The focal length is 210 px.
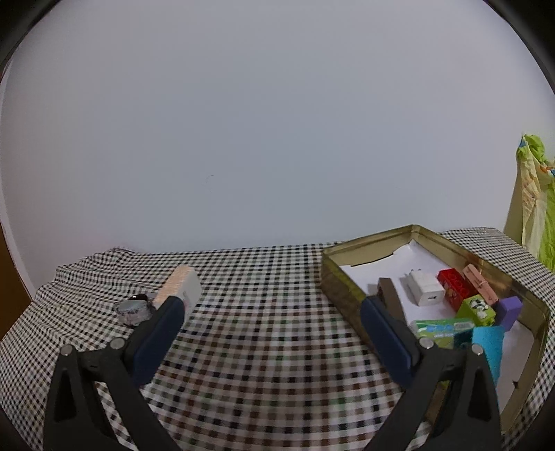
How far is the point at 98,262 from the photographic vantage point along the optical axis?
378 millimetres

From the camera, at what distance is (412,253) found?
317 mm

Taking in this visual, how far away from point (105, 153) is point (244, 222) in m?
0.352

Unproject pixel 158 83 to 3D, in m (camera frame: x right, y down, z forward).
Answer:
(-0.214, -0.290, 0.280)

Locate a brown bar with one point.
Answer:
[390, 295]

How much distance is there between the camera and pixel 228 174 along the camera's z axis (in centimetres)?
36.3

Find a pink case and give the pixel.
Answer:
(480, 283)

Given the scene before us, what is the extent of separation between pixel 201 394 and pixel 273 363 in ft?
0.251

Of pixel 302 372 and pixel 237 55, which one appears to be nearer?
pixel 302 372

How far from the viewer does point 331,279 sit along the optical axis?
245mm

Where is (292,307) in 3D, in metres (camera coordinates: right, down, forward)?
(0.024, 0.086, 0.257)

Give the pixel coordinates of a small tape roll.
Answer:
(134, 309)

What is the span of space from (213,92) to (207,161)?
0.419ft

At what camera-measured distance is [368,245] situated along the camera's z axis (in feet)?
1.007

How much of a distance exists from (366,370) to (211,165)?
377 mm

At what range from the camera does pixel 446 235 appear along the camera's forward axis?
393 millimetres

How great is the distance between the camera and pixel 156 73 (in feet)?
0.885

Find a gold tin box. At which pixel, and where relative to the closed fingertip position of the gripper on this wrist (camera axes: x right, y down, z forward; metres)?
[447,245], offset (0.274, -0.023, 0.122)

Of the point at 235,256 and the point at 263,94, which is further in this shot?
the point at 235,256

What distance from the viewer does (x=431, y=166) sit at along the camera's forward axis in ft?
1.134

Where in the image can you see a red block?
[454, 288]

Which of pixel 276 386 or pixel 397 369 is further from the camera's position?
pixel 276 386

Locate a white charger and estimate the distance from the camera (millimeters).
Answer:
(425,288), 210 millimeters
